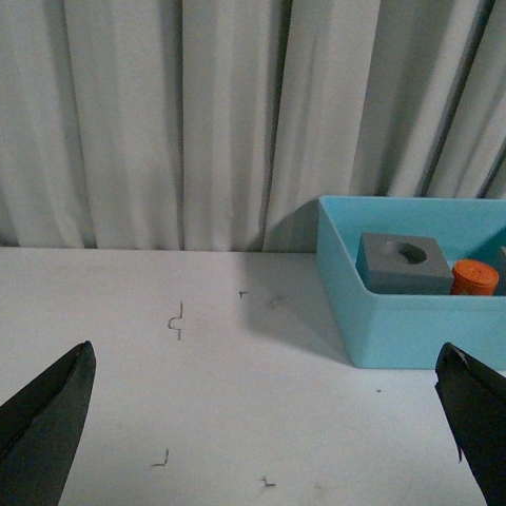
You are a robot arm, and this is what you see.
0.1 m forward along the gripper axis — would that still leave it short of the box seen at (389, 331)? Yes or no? Yes
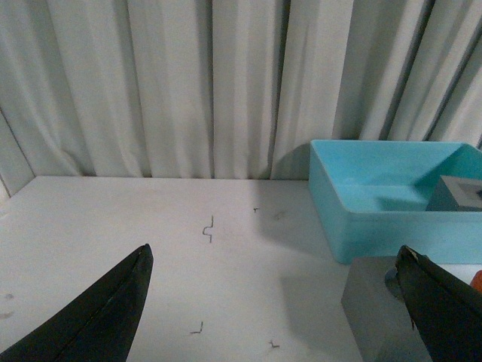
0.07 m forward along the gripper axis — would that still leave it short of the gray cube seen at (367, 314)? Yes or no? Yes
